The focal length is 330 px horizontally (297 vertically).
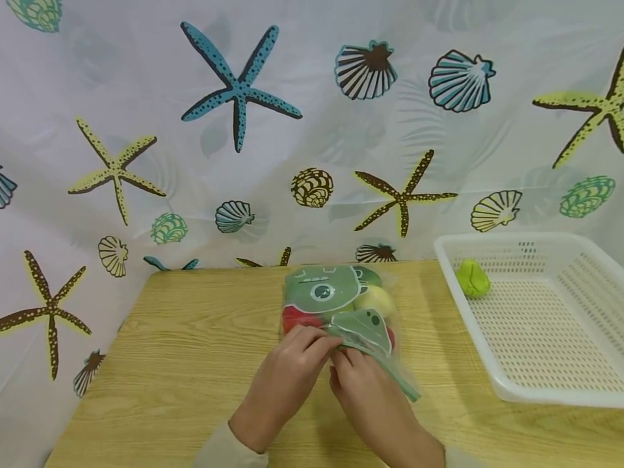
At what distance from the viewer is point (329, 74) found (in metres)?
0.481

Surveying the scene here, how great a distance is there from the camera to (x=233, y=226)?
2.222ft

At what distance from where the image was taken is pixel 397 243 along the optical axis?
2.452ft

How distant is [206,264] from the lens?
31.06 inches

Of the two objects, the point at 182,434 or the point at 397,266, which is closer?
the point at 182,434

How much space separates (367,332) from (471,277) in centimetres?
24.9

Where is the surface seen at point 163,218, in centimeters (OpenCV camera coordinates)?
(-32.1, -3.8, 67.5)

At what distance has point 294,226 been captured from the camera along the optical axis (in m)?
0.712

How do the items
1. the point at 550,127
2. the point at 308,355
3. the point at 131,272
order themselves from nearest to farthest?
the point at 308,355, the point at 550,127, the point at 131,272

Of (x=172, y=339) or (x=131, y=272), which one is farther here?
(x=131, y=272)

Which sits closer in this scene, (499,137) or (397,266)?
(499,137)

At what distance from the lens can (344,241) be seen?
74.1cm

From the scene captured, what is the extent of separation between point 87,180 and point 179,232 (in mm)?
244

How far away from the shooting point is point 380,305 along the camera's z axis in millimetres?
603

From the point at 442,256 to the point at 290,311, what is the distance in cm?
30.1

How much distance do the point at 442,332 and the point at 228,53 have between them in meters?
0.629

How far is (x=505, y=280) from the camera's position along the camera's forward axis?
69.0 centimetres

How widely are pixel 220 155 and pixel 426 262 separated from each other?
1.683 feet

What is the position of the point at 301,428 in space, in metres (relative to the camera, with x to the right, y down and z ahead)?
(-0.016, 0.323, 0.491)

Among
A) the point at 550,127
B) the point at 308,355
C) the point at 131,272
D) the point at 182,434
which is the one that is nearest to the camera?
the point at 308,355

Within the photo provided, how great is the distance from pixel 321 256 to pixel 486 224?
34.9cm

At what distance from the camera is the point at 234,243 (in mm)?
743

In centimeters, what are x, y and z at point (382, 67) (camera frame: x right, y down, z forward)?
(10.1, -27.0, 49.3)
